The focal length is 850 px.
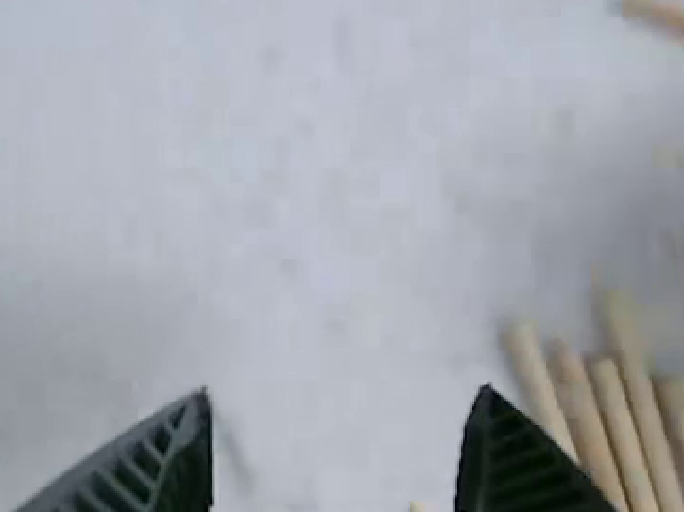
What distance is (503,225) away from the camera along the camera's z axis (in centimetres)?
23.1

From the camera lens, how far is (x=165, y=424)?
115mm

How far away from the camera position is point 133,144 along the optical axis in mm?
249

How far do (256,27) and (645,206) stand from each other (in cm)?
11.9

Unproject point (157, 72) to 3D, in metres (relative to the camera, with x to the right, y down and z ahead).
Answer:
(-0.055, -0.055, 0.253)

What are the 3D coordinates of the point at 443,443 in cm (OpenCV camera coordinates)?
(2.6, 4.8, 22.1)

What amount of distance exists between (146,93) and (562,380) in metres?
0.14

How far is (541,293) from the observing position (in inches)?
8.91

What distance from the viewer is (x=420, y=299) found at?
0.753 ft

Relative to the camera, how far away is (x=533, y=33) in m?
0.24

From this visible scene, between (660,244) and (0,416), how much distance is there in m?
0.18

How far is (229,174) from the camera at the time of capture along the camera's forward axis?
0.24 meters

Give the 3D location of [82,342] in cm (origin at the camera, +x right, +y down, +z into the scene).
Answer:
(-7.4, 2.5, 23.7)

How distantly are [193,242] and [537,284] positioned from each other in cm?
9.4

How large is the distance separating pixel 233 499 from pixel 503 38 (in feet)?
0.48

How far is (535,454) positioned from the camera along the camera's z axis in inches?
4.39

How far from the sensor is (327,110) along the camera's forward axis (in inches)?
9.60

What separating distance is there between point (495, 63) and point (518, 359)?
3.22 inches
